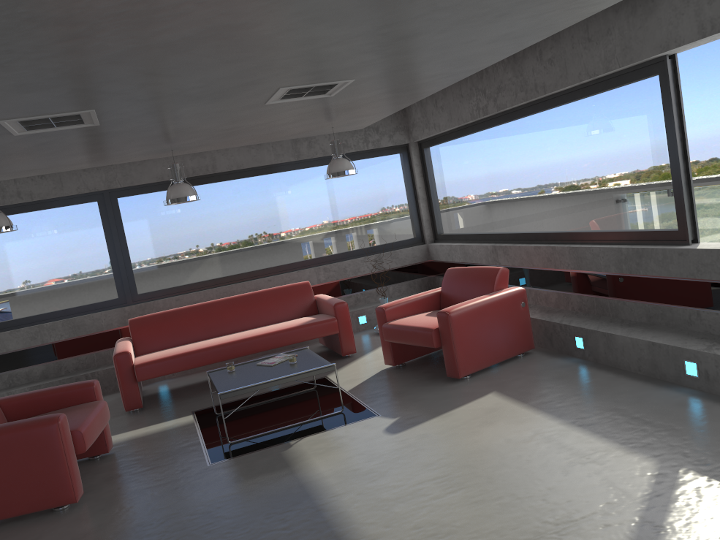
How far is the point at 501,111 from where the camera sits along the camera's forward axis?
716cm

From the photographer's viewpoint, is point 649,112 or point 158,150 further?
point 158,150

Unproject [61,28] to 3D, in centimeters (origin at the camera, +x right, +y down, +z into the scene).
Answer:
(-117, -95, 254)

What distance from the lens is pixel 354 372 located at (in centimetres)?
687

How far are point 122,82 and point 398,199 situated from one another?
20.5 feet

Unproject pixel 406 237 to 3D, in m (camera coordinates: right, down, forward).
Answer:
(0.68, -0.49, 9.60)

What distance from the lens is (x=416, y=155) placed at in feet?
31.0

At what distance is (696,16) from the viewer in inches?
179

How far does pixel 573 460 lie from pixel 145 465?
3279mm

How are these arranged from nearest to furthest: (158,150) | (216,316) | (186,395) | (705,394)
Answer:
1. (705,394)
2. (158,150)
3. (186,395)
4. (216,316)

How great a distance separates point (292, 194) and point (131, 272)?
93.3 inches

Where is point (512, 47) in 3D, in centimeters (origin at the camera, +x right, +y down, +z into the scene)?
(108, -157, 458)

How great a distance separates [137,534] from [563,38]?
527 cm

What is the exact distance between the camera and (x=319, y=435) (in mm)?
5158

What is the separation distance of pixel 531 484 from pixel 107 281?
6.30 m

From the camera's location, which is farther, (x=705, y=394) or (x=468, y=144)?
(x=468, y=144)

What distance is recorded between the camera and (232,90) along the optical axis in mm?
4308

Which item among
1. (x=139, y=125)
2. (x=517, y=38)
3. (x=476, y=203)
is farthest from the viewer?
(x=476, y=203)

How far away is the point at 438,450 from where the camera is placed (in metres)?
4.45

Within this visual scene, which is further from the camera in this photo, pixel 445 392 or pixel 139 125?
pixel 445 392

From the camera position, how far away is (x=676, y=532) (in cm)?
303

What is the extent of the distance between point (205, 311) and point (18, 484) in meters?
3.48

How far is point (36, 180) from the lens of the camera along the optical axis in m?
7.84
